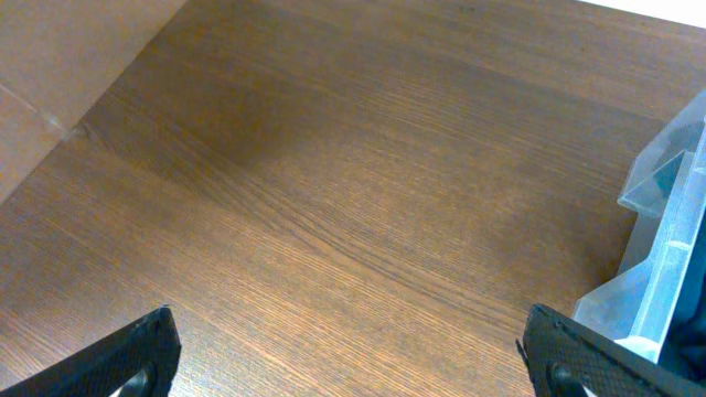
Centering the tool tip on the container @ [655, 251] calls for a sideways translation of 6.6 inches right.
Looking down the gripper's axis, the fingertips are behind the container @ [655, 251] by 3.7 inches.
